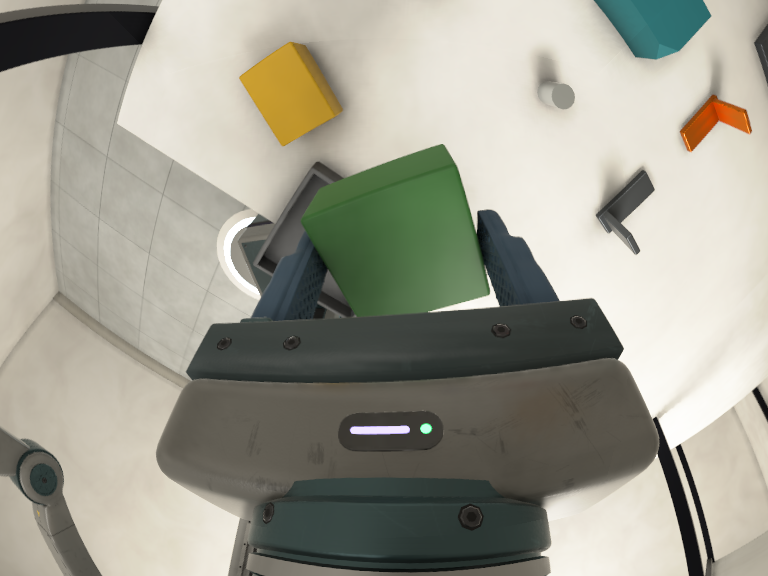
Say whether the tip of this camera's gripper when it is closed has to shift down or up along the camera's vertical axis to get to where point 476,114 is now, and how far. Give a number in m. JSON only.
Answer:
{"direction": "up", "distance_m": 0.120}

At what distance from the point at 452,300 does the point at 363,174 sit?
0.076 metres

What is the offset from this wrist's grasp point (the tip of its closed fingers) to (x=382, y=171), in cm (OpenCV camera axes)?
(-1.0, -2.5, -2.1)

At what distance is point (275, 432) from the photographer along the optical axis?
5.5 centimetres

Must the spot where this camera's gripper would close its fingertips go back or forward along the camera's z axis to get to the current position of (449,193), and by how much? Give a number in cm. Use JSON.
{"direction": "back", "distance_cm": 4.0}

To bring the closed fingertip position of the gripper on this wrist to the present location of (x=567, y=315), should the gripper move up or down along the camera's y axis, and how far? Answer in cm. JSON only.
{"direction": "down", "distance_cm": 3.5}

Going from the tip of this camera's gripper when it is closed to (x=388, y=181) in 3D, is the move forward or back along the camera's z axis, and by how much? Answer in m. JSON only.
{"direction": "back", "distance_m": 0.036}

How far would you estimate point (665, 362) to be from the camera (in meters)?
0.446

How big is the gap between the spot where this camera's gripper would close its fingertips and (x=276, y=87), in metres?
0.153

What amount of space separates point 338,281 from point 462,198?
0.069 meters

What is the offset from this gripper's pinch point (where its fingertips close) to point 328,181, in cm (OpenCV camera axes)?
(-5.7, -6.3, 9.9)

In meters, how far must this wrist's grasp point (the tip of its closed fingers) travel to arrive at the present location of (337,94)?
0.159

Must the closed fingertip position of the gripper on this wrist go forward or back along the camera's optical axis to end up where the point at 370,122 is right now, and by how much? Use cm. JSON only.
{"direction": "forward", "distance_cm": 8.6}

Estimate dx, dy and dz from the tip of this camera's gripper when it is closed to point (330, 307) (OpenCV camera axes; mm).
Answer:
(-69, 50, 192)

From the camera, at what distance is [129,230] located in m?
1.270

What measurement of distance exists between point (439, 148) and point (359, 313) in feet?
0.299

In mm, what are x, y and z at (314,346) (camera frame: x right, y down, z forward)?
(-17, 14, 74)

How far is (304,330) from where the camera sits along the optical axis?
7.9 cm

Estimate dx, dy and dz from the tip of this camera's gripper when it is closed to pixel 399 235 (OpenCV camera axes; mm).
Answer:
(-3, 6, -27)

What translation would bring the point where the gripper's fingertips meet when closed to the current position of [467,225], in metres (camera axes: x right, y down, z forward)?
(0.026, 0.002, -0.032)
